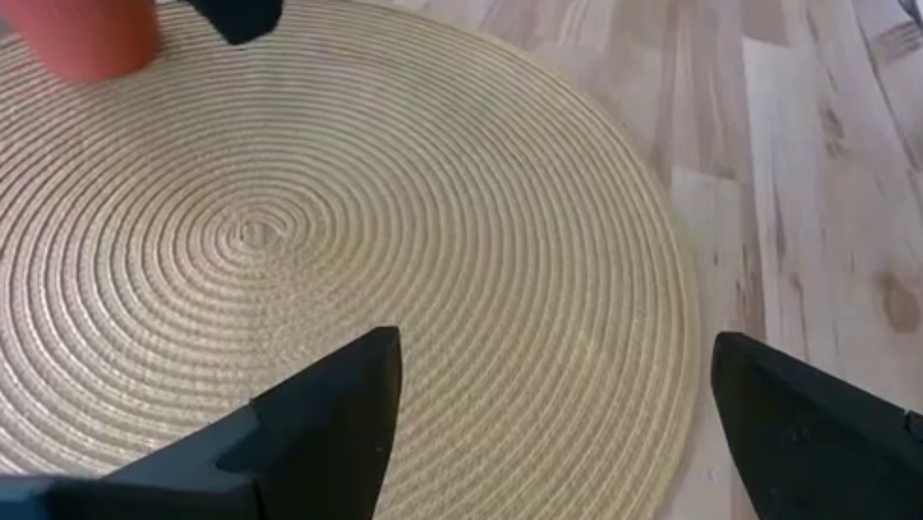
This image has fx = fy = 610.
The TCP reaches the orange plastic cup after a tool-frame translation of 21.0 cm to the left, 5.8 cm up and 20.4 cm forward.
